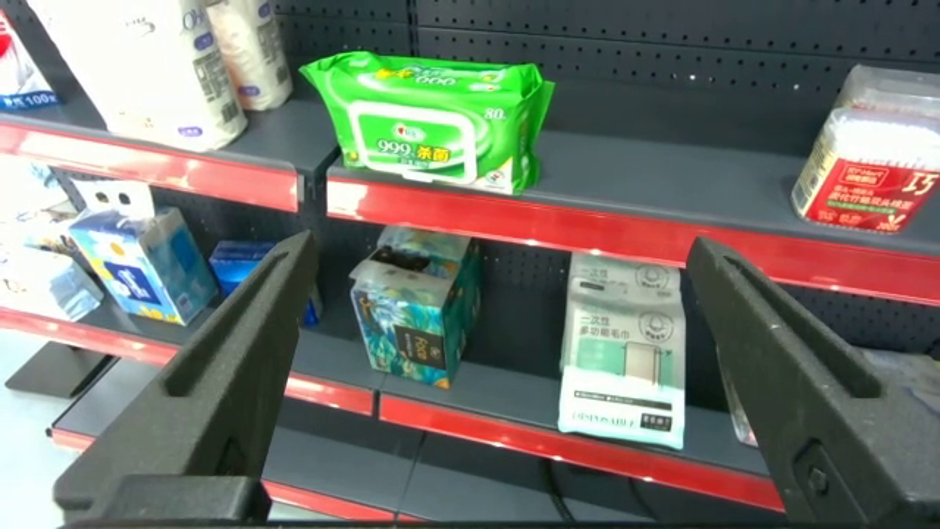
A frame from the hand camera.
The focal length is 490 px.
how long is the green wipes pack seen at 434,118 actually, not in the image It measures roughly 18.7 centimetres.
Determine the physical width of the green wipes pack seen at 434,118. 10.7 centimetres or so.
Not the pixel distance, the real one: how far is the white pack seen at 624,353 from the green wipes pack seen at 434,118? About 46.5 centimetres.
Is the teal box farther from the camera than the green wipes pack seen at 434,118, or is it the other way around? The more distant is the teal box.
How far off is the white pack seen at 624,353 from whoever took this picture? Its depth is about 70.1 centimetres.
